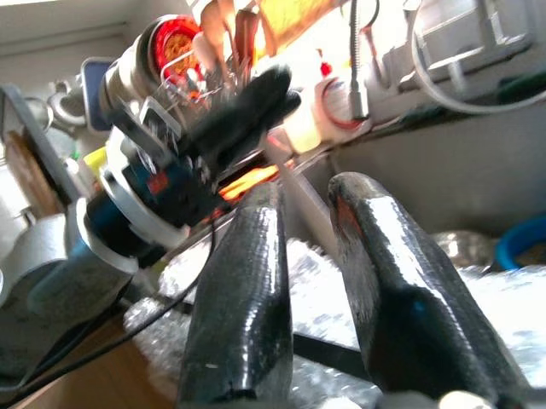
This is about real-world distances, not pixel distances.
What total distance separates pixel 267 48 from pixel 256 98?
0.613m

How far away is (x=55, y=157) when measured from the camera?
0.516m

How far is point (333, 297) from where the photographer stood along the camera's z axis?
0.598 feet

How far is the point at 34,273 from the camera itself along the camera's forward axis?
0.188 m

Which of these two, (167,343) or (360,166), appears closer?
(167,343)

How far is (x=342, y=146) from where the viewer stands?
26.86 inches

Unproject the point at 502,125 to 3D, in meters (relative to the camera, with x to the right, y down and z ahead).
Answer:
(0.314, -0.101, 0.457)

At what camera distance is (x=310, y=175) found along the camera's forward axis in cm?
67.1

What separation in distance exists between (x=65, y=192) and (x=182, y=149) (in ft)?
1.340

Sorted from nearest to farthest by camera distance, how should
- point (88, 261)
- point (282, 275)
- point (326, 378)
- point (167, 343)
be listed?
point (282, 275) → point (326, 378) → point (88, 261) → point (167, 343)

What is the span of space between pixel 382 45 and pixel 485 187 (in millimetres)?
299

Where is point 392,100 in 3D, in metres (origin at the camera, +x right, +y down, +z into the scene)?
(0.223, -0.185, 0.628)

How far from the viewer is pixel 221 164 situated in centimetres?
21.7

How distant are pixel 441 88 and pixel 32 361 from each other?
0.572 metres

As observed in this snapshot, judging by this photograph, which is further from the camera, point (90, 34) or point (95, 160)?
point (90, 34)

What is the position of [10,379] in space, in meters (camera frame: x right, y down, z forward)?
(-0.173, 0.119, 0.226)

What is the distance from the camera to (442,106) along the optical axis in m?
0.524

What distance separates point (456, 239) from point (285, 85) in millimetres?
435

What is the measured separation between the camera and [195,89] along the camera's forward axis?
71.3 centimetres

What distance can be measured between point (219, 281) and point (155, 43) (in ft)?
2.525

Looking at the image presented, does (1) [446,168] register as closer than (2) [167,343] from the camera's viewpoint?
No

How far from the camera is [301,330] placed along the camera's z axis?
6.75 inches

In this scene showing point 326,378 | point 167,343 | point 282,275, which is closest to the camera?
point 282,275
